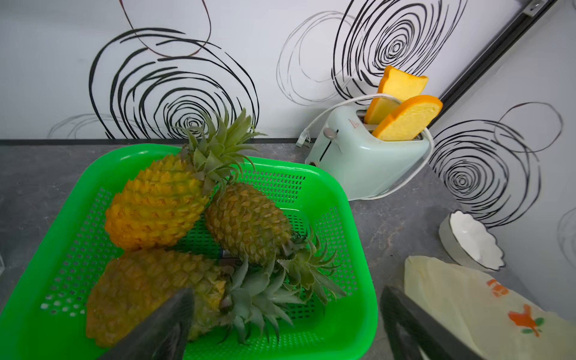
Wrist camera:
Q: Exceeds 5.2cm in width: the bumpy yellow-brown pineapple near (249,225)? Reply YES or NO.
A: YES
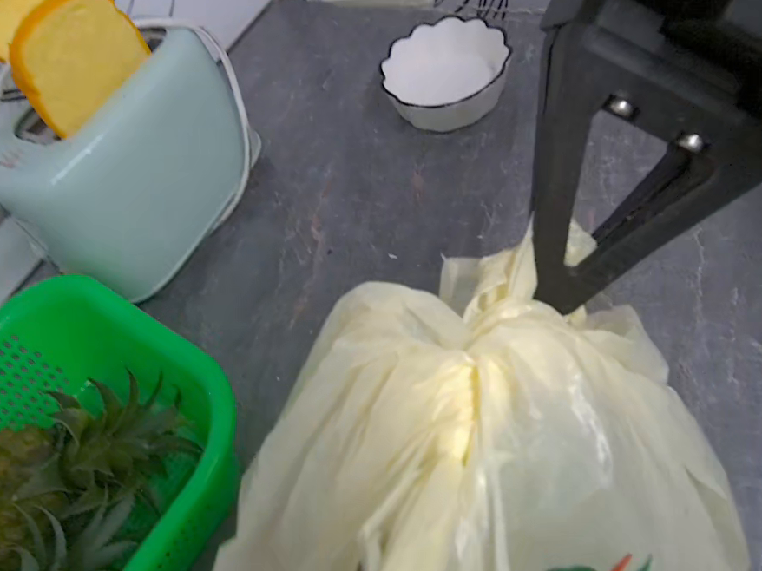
Q: Exceeds 7cm in width: the white bowl? Reply YES or NO.
A: YES
